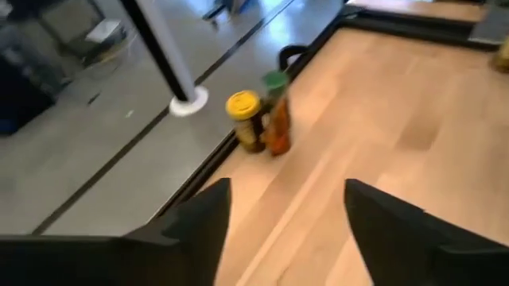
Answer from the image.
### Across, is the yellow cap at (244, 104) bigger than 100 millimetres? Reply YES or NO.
NO

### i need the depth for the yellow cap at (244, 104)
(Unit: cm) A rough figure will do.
39 centimetres

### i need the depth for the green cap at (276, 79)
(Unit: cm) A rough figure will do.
41 centimetres

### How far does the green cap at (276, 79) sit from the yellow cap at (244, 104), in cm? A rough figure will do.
7 centimetres

